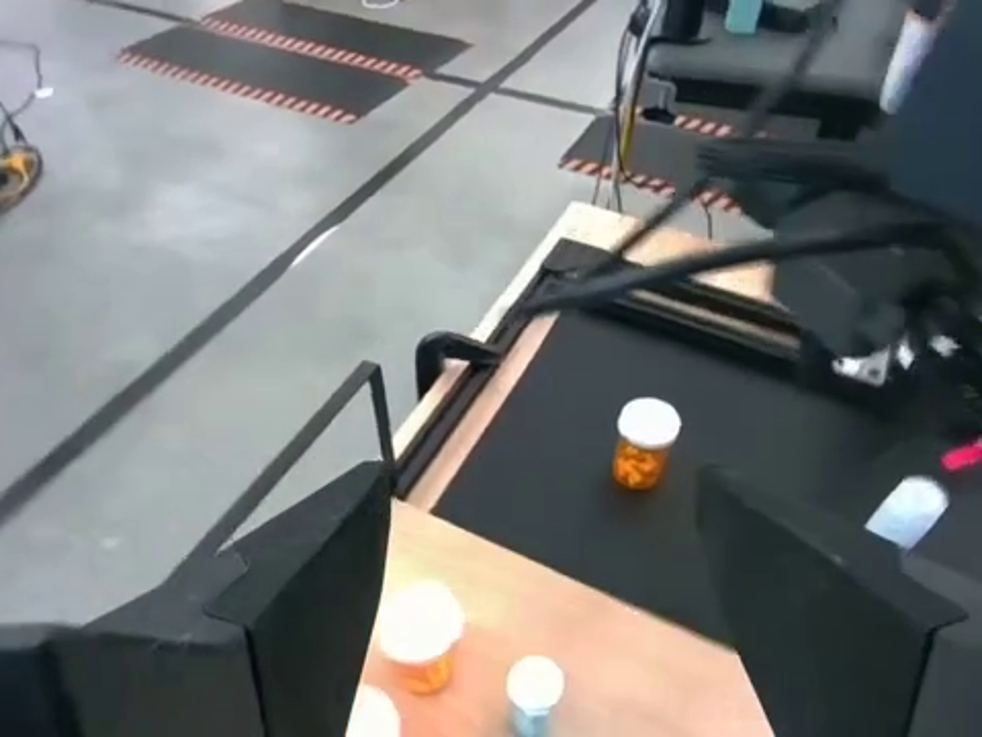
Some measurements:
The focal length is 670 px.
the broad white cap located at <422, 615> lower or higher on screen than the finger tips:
Lower.
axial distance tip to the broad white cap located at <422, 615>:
19.5 centimeters.
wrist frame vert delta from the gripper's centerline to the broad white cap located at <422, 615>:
Down 18.9 centimeters.
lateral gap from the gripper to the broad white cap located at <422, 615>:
Left 4.4 centimeters.
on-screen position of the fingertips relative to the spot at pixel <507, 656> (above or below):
Above.
